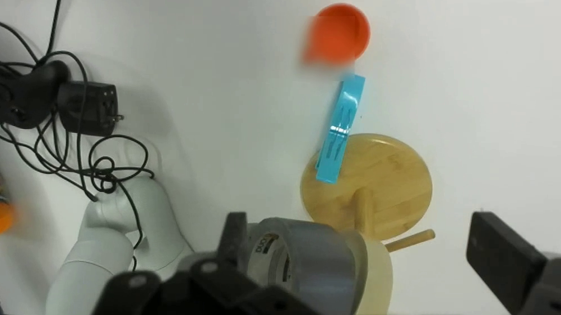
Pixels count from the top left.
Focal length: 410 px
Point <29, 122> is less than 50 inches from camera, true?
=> Yes.
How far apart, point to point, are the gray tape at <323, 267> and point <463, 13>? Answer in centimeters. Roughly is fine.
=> That's roughly 30 centimeters.
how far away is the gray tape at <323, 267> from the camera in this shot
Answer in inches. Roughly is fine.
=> Approximately 12 inches.
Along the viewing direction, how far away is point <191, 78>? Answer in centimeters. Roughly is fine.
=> It's roughly 50 centimeters from the lens.
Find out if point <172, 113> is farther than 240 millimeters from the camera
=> Yes.
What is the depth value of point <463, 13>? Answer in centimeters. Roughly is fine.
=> 42 centimeters.
